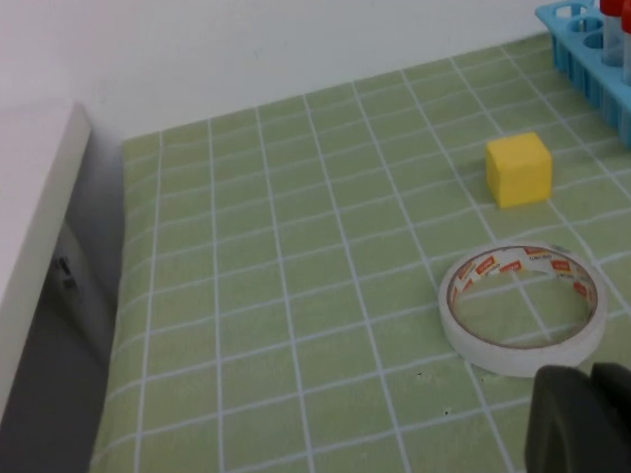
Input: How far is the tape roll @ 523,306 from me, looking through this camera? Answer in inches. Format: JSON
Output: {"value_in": 16.9}
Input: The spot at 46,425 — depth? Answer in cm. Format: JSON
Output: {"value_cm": 82.4}
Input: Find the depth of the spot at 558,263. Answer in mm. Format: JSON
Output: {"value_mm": 437}
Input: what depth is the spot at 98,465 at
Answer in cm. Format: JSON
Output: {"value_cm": 40.9}
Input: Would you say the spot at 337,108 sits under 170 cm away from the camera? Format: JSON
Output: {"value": true}
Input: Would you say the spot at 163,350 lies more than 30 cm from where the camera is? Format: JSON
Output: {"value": true}
